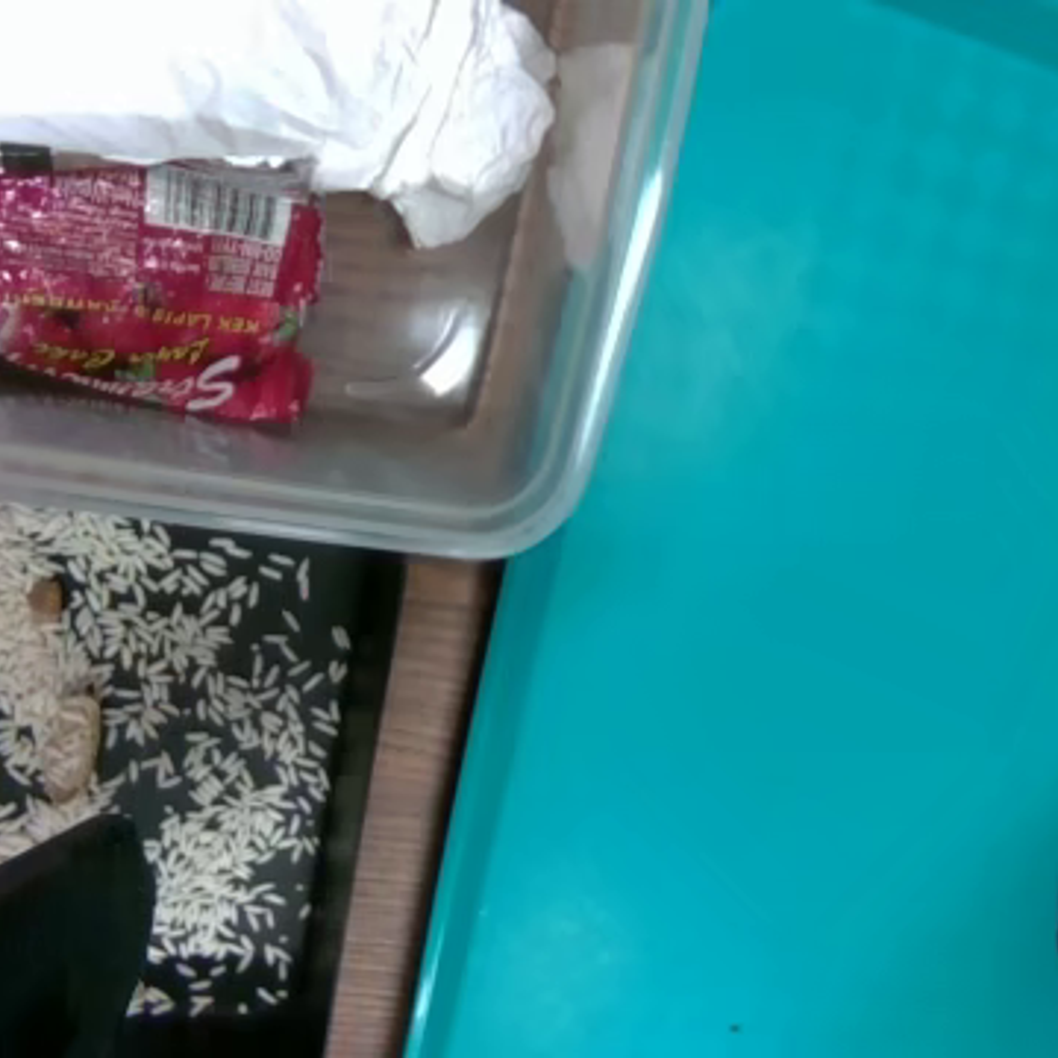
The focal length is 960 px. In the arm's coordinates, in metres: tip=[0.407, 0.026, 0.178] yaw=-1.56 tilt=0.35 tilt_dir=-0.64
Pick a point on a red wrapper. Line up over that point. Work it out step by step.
Red wrapper: pixel (121, 274)
Where the gripper would land: (468, 540)
Error right in the picture ≈ -0.082 m
Error up in the picture ≈ 0.070 m
Picture right, in the arm's axes = (cos(yaw), sin(yaw)) = (cos(-1.56), sin(-1.56)) = (0.011, -1.000)
Picture up, in the arm's axes = (-sin(yaw), cos(yaw)) = (1.000, 0.011)
Move = error right * picture right + error up * picture up = -0.082 * (0.011, -1.000) + 0.070 * (1.000, 0.011) = (0.069, 0.083) m
New position = tip + move = (0.407, 0.026) + (0.069, 0.083) = (0.476, 0.109) m
Distance to move = sqrt(0.069^2 + 0.083^2) = 0.108 m
Lined up before moving (within 0.02 m)? 0.108 >= 0.02, so no
